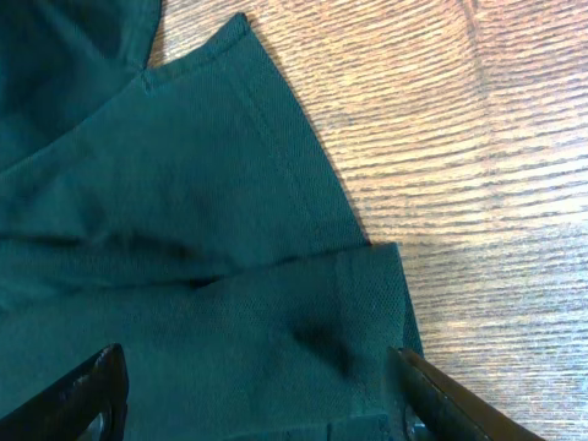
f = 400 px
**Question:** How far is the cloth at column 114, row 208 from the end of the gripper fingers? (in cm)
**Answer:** Approx. 10.8 cm.

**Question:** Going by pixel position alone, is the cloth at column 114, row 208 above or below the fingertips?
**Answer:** Above.

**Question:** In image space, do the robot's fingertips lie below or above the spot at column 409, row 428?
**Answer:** Above.

